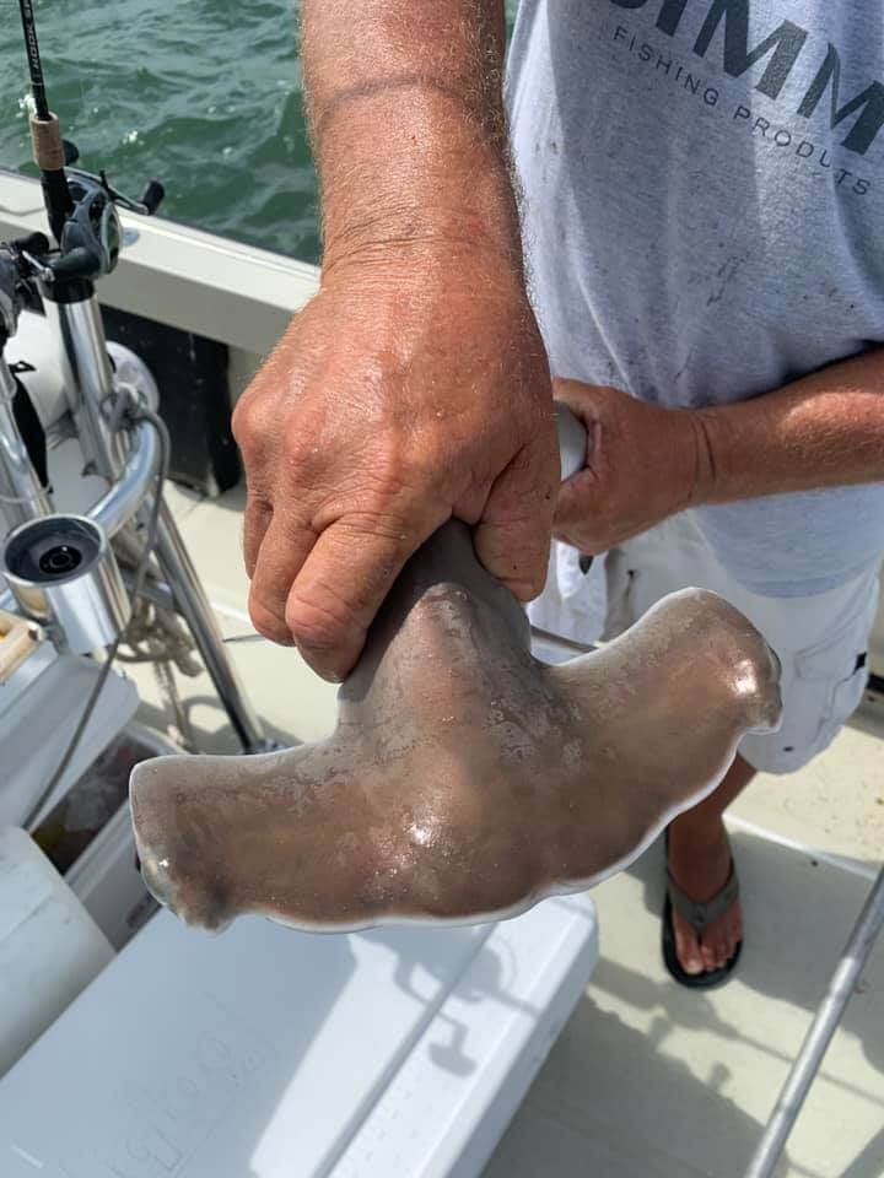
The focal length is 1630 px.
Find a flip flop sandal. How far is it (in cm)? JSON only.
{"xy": [699, 927], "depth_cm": 187.8}
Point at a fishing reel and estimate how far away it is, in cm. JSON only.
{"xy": [96, 225], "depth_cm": 140.9}
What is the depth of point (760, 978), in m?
1.900
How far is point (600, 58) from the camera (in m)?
1.317
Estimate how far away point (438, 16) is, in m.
1.126
